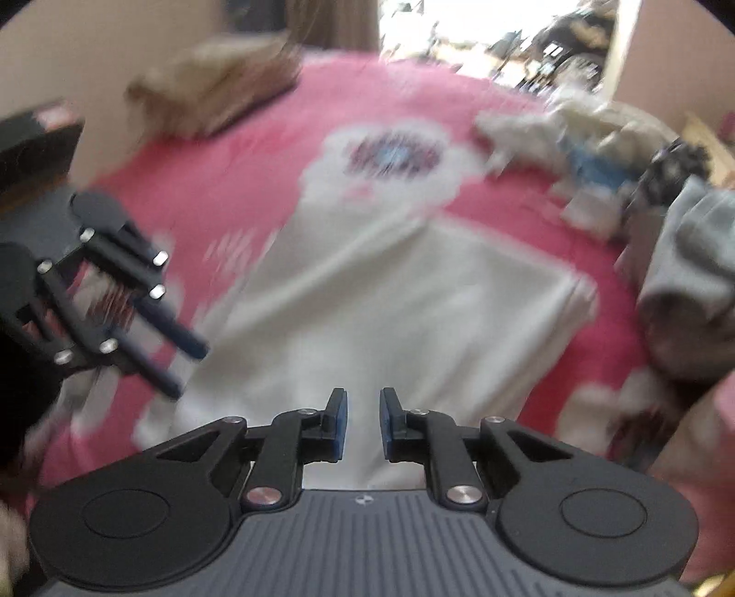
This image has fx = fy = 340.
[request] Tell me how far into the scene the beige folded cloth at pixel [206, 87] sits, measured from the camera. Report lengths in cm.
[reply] 44.7 cm
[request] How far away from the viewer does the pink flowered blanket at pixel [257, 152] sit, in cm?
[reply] 46.5 cm
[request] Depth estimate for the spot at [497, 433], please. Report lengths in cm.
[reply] 8.0 cm
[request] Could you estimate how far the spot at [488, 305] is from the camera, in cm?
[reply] 27.0 cm
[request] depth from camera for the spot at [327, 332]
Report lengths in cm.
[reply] 27.1 cm
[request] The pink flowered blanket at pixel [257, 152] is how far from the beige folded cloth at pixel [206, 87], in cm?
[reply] 17.9 cm
